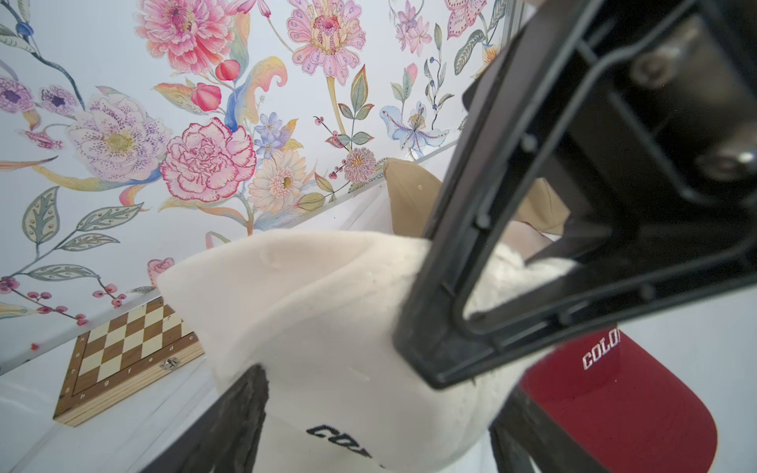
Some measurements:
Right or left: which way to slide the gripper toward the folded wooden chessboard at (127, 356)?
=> left
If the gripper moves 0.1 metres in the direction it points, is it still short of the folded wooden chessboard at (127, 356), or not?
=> Yes.
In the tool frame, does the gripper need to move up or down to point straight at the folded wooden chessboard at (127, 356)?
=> Down.
